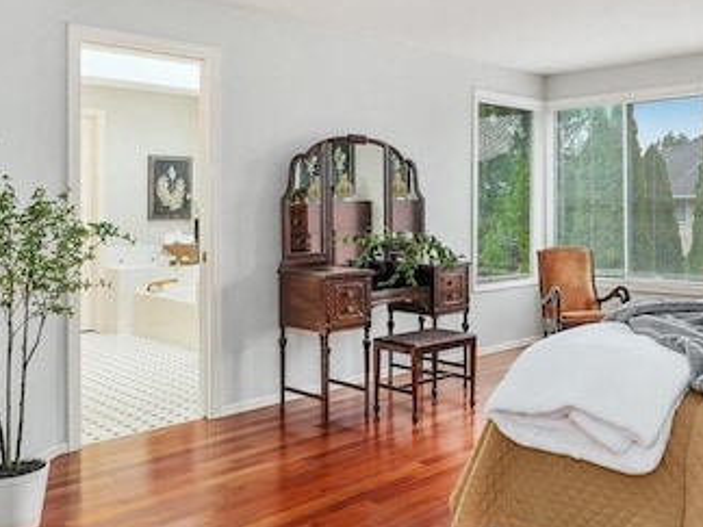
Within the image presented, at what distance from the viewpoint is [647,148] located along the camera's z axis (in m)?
5.97

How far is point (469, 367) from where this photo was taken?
15.9 feet

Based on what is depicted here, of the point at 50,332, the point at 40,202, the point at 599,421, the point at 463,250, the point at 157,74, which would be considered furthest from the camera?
the point at 157,74

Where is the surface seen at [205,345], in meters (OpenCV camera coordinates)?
(-0.80, 0.46, 4.68)

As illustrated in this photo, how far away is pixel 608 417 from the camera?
76.3 inches

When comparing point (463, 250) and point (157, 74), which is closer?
point (463, 250)

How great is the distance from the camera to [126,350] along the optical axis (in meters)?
7.07

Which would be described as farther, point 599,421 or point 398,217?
point 398,217

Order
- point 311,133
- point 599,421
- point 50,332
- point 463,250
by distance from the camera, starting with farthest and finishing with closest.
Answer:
point 463,250
point 311,133
point 50,332
point 599,421

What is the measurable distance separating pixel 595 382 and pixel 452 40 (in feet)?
12.4

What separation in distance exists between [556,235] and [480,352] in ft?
4.52

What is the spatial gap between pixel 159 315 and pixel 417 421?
12.1 feet

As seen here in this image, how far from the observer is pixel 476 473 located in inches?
92.2

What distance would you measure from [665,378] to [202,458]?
104 inches

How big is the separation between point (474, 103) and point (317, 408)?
2.70 meters

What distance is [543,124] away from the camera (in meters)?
6.63

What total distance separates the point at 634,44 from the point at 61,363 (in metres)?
4.10

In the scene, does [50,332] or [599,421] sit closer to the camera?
[599,421]

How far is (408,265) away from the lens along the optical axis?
4.97 m

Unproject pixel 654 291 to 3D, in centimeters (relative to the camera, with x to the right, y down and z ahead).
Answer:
(243, 24, 593)

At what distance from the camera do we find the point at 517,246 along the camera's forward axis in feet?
21.5

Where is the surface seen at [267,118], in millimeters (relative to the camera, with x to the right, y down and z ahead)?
(-489, -894, 4797)

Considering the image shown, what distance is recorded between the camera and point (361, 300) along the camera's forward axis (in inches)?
182
